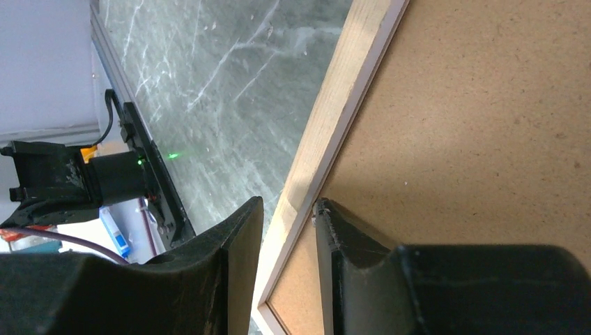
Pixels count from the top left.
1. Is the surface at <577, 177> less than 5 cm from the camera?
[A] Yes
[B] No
B
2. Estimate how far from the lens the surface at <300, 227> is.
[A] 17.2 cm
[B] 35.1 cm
A
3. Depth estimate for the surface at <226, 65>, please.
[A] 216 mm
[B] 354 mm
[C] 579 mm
A
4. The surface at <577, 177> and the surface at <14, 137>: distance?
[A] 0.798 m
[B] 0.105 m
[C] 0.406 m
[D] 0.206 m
A
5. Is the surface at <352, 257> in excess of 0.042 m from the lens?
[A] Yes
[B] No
A
